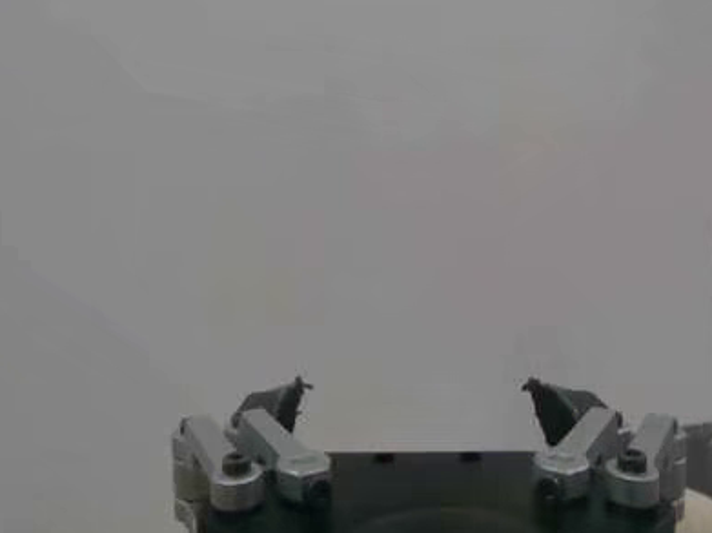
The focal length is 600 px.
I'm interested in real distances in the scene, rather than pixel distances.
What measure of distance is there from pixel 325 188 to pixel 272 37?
171 millimetres

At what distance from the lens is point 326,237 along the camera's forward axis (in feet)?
2.188

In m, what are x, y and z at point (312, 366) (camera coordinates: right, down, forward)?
(-0.048, 0.112, 0.677)

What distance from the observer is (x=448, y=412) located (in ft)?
2.236

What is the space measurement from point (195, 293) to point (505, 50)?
43.5cm

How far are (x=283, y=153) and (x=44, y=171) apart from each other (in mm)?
259

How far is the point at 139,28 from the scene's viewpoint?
0.645 meters

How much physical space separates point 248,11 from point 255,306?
1.046ft

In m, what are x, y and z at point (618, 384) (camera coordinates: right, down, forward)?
(0.305, 0.137, 0.683)

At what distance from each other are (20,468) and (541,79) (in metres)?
0.721

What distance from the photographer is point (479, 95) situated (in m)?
0.655

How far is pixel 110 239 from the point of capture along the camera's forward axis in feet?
2.187

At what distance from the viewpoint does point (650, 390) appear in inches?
26.94

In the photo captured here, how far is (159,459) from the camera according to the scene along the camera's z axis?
0.680 m

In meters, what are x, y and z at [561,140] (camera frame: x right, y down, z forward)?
(0.233, -0.142, 0.662)

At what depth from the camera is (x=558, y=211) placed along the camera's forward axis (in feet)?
2.197

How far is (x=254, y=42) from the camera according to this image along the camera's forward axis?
0.646 m

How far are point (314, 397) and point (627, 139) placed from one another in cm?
46.2
